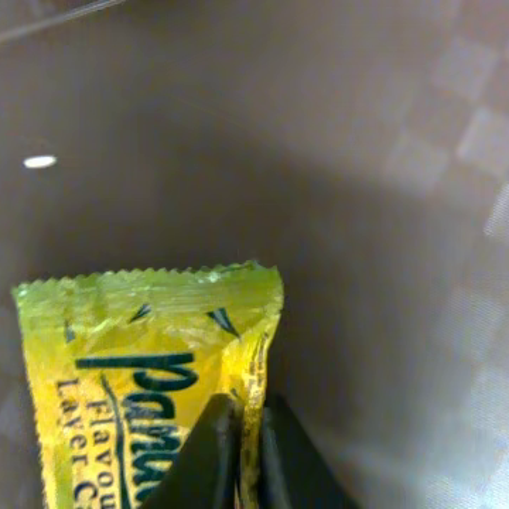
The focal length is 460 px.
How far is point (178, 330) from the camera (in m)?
0.093
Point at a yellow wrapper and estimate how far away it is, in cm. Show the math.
Position in the image: (146, 340)
Endpoints: (33, 398), (265, 384)
Size in the image = √((265 - 33)² + (398 - 384)²) = 232 px
Actual size ≈ 4.9 cm
Distance from the camera = focal length · actual size / size in the image = 460 · 4.9 / 232 = 9.7 cm
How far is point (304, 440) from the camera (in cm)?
7.2
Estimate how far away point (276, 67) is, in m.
0.105
